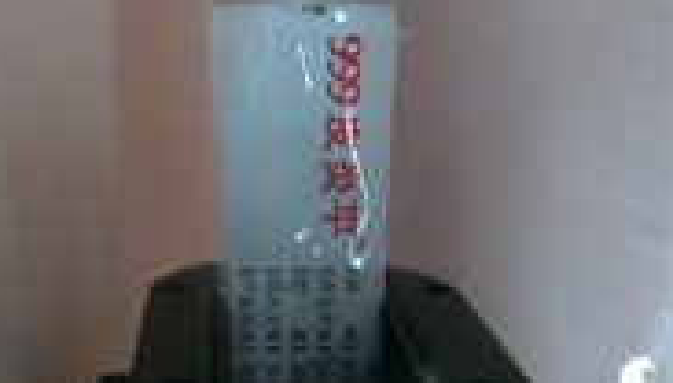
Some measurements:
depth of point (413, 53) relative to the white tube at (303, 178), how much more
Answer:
4.3 cm
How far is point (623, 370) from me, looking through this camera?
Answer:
13.4 cm
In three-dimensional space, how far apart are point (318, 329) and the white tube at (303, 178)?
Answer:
1.8 cm
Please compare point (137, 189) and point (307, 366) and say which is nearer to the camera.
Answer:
point (307, 366)
